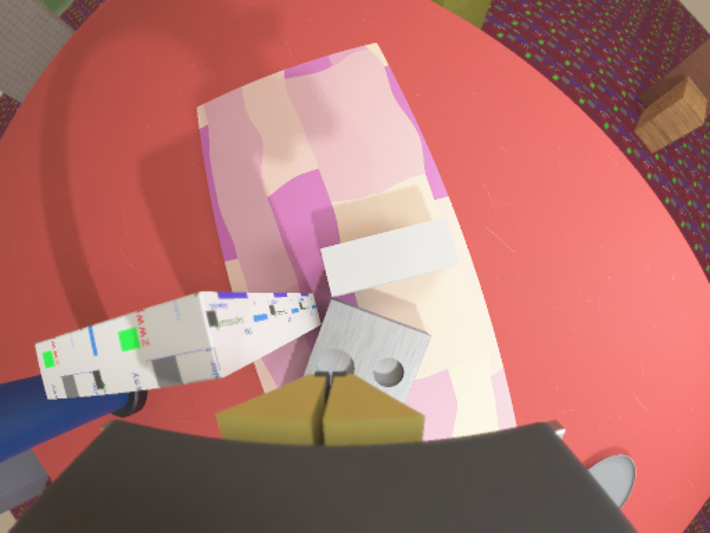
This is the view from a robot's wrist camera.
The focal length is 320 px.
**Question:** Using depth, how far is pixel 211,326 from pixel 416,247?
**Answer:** 7.4 inches

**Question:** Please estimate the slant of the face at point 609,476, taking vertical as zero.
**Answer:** 90 degrees

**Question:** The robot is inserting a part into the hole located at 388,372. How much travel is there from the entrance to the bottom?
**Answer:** 0.5 inches

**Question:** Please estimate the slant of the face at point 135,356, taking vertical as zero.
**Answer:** 90 degrees

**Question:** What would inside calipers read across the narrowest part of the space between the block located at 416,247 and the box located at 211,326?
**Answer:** 0.9 inches

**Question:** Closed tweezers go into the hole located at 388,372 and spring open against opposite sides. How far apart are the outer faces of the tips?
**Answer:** 1.1 inches

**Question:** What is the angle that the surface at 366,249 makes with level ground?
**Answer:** 0 degrees

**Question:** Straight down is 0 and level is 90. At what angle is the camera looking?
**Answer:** 6 degrees

